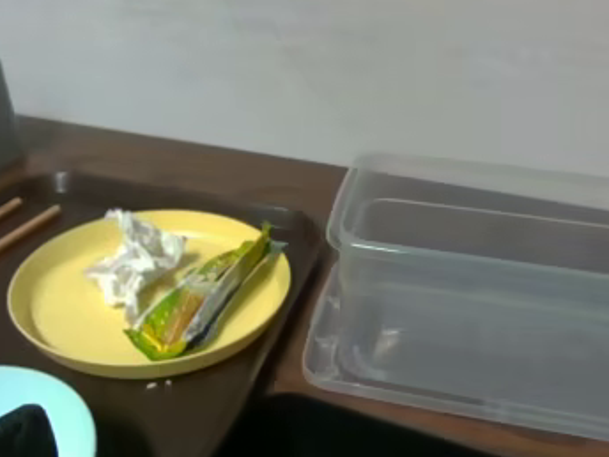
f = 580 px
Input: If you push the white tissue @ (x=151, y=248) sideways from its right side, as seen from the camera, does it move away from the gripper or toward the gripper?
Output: away from the gripper
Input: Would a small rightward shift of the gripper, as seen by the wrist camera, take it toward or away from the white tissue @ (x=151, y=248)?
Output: away from
